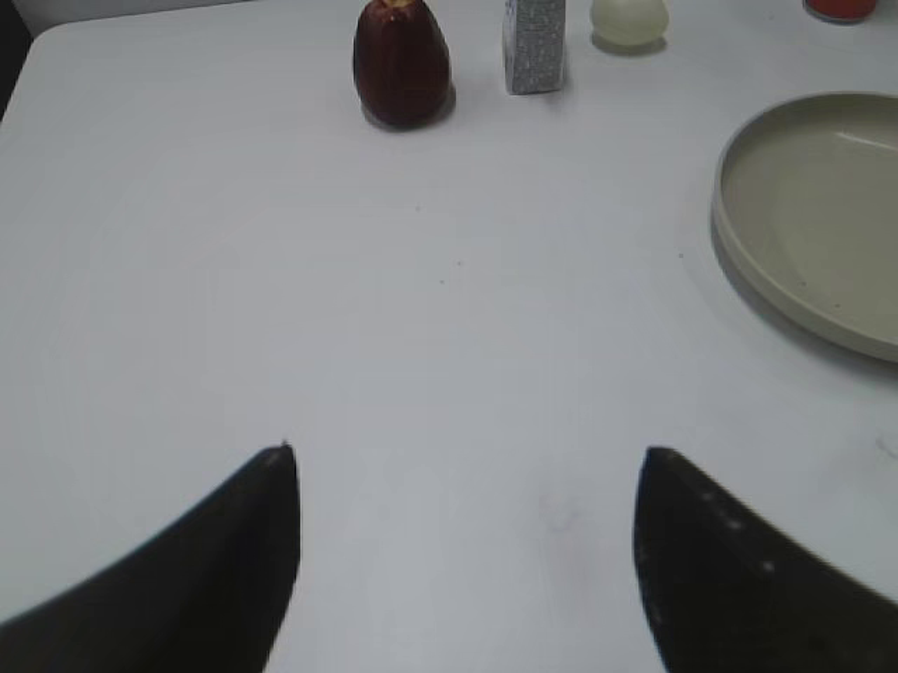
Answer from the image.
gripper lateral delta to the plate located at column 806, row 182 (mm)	right 212
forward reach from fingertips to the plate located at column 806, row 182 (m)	0.328
